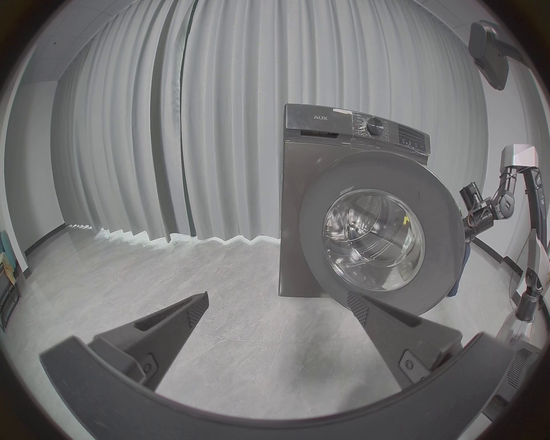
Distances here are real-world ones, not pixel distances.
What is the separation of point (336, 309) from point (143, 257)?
1.410 metres

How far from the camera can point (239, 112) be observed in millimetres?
839

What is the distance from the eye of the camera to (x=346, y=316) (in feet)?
1.992

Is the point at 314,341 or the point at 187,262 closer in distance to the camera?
the point at 314,341

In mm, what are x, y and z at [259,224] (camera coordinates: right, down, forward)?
(-127, 38, 1212)

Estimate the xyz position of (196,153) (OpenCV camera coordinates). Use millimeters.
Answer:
(-566, -476, 954)

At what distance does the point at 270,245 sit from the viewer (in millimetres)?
1204

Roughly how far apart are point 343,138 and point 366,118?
0.117 meters

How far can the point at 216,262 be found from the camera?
98.6 centimetres

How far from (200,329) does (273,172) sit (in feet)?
3.308

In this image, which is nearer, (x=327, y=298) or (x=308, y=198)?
(x=308, y=198)

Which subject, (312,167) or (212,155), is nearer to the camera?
(312,167)

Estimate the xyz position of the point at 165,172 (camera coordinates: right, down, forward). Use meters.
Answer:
(-0.844, -0.364, 0.968)

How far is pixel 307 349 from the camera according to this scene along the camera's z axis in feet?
1.575

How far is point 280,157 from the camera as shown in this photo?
94.9 cm

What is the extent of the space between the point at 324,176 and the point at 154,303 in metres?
1.020

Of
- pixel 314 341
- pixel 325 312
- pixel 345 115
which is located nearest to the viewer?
pixel 345 115

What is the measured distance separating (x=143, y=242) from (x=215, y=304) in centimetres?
108.5

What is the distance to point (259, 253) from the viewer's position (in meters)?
1.094

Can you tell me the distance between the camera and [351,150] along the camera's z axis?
428 mm

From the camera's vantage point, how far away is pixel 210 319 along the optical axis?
1.935 feet

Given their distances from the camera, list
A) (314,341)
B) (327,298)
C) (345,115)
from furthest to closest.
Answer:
(327,298)
(314,341)
(345,115)

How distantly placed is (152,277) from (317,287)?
1023 millimetres
